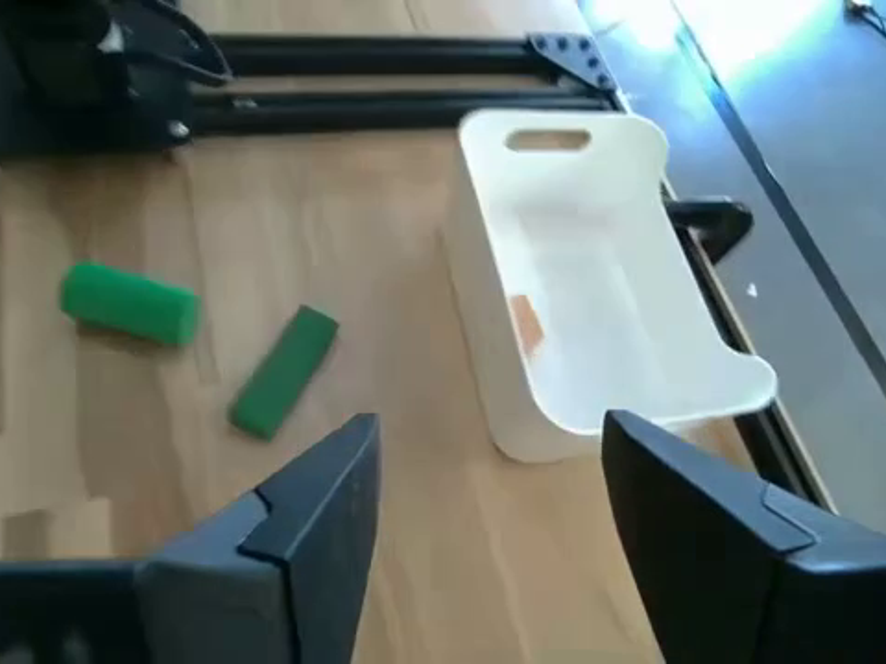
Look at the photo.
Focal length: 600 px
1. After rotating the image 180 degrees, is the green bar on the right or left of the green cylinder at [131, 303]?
left
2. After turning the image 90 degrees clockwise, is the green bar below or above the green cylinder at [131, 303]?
below
